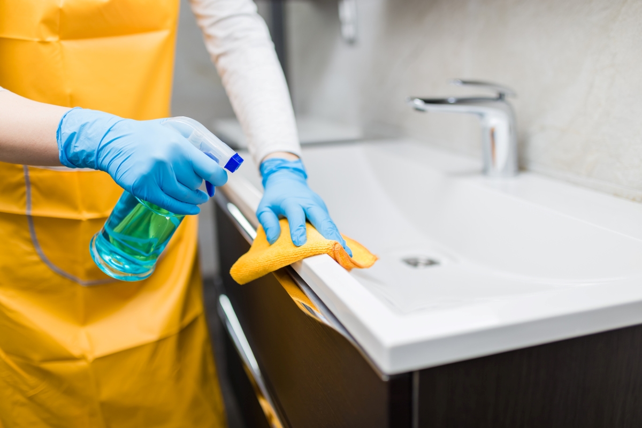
Query: Is the clear plastic spray bottle @ <150, 220>'s width under 5 cm? Yes or no?
Result: No.
Query: The chrome faucet — how long is it?
Result: ~16.2 cm.
Query: How far back from the lens is the blue spray nozzle?
Result: ~76.3 cm.
